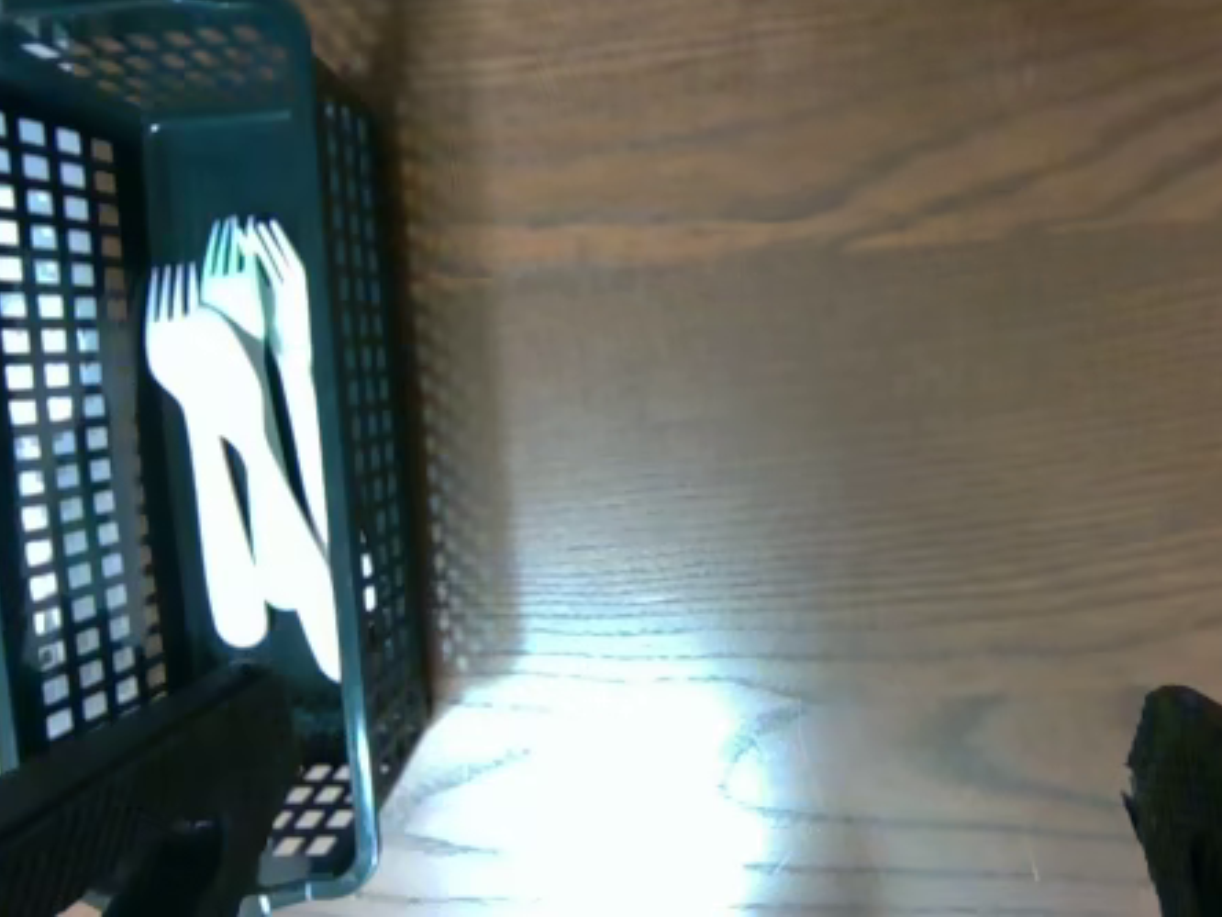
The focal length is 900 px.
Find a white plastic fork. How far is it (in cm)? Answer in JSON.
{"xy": [172, 329], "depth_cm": 34.8}
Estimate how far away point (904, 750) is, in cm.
36.0
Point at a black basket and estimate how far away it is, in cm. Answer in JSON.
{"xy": [141, 114], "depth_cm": 34.6}
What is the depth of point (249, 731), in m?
0.090
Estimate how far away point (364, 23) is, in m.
0.353
